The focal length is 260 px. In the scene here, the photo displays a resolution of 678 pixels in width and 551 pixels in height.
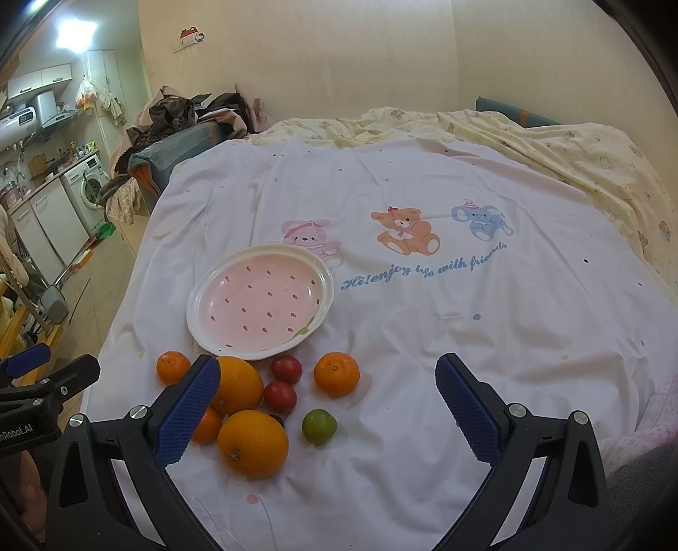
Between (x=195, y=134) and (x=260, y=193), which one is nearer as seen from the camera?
(x=260, y=193)

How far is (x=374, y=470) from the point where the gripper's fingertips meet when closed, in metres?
0.123

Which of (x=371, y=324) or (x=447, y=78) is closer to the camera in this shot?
(x=371, y=324)

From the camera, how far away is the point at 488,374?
9.00 inches

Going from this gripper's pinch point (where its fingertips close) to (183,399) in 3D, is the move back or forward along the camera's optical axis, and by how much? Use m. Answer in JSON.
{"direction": "back", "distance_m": 0.056}

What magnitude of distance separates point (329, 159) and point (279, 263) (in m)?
0.453

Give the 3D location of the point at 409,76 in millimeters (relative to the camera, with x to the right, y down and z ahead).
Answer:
(527, -1344, 1251)

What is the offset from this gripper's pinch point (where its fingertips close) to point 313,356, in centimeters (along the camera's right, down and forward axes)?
(-1.8, 4.6, 15.3)

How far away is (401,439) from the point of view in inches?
7.25

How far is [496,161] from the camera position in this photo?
0.605m

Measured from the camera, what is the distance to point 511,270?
309 millimetres

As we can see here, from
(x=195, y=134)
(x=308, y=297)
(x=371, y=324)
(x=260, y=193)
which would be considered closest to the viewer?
(x=371, y=324)

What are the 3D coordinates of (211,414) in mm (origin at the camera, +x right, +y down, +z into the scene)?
(-111, 125, 206)

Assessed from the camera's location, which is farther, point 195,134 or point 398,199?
point 195,134

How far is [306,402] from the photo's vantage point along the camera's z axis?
0.241m

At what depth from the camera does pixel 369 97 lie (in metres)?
1.350

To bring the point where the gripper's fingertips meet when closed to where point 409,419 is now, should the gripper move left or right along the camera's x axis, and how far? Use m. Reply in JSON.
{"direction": "right", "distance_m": 0.071}

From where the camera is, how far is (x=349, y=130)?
961 mm

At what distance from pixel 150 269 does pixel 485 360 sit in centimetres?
49.5

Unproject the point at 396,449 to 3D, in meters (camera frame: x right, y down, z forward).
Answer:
(0.055, 0.136, 0.176)

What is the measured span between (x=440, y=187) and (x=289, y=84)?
4.298 ft

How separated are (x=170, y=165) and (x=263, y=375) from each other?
22.38 inches

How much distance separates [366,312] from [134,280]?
0.419 m

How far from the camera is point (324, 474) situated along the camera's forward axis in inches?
6.75

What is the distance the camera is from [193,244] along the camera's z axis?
436 millimetres

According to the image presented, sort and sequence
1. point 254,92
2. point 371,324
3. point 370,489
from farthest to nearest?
point 254,92
point 371,324
point 370,489

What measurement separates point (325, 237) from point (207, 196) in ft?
1.137
